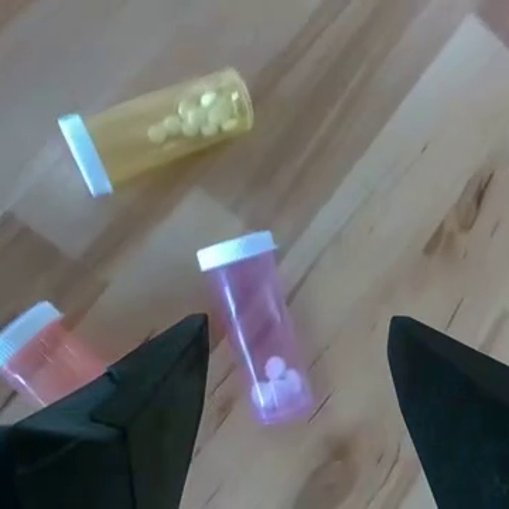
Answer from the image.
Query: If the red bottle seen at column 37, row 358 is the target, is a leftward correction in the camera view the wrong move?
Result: no
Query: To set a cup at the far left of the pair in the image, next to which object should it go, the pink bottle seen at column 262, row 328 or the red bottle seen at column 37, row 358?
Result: the red bottle
